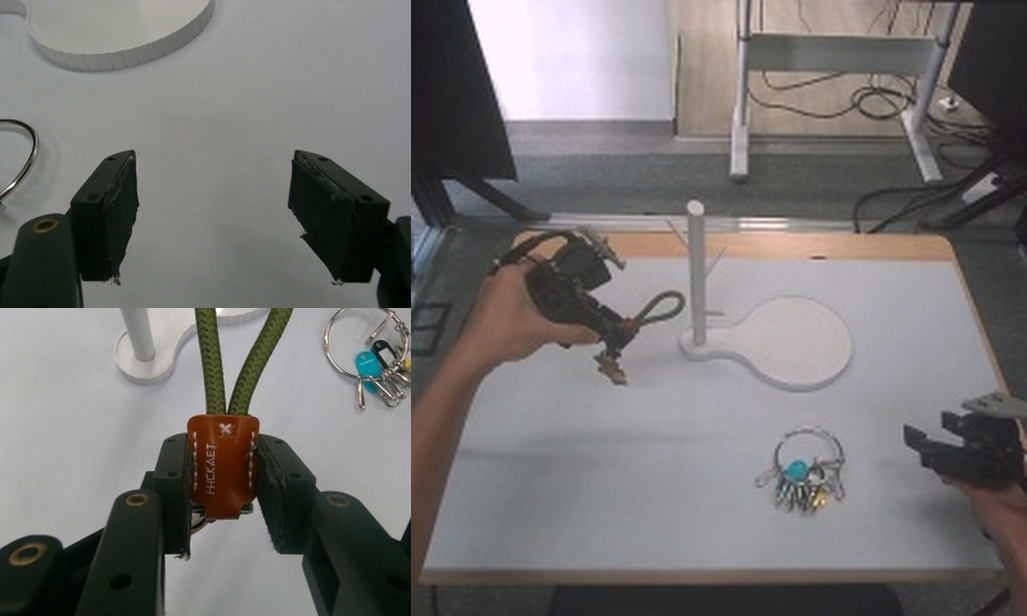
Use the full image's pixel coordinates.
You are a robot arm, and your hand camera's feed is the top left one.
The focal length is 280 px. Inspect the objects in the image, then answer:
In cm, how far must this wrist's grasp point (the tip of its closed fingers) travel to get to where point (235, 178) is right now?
4.6

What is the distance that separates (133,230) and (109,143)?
0.06 metres

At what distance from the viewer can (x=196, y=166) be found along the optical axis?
0.16m

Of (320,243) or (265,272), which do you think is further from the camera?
(265,272)

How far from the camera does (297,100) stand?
0.603 ft

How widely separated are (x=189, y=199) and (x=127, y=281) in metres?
0.05

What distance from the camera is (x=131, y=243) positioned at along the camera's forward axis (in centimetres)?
13.9

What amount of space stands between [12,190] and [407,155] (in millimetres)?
215

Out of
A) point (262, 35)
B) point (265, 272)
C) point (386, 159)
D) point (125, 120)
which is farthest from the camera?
point (262, 35)

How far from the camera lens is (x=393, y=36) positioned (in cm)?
21.2

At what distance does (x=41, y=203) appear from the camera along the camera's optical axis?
0.15 m

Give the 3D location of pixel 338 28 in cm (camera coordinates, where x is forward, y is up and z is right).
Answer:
(22.1, 9.7, 10.3)

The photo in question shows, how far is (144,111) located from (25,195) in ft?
0.29

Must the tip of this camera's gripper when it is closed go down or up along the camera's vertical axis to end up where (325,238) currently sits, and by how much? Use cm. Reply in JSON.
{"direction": "down", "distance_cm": 1.8}

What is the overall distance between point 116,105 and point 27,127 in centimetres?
5.9

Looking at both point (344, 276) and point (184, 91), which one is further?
point (184, 91)

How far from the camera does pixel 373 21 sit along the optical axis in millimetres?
223

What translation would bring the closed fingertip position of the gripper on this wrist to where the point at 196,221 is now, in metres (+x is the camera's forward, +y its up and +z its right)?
(0.031, -0.028, -0.007)

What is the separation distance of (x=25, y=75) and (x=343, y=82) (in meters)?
0.24

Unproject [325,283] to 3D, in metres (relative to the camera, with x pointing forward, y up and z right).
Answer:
(0.126, -0.058, 0.053)

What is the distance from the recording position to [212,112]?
182 millimetres

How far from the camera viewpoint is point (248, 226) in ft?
0.46

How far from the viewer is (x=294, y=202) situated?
99mm

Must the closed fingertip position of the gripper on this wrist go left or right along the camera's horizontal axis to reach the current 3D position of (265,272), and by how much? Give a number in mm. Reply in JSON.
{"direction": "right", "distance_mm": 25}

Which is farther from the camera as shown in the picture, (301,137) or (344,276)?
(301,137)

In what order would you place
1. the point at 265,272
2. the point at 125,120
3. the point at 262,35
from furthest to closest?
the point at 262,35
the point at 125,120
the point at 265,272

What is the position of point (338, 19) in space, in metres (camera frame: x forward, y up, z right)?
(0.228, 0.107, 0.106)
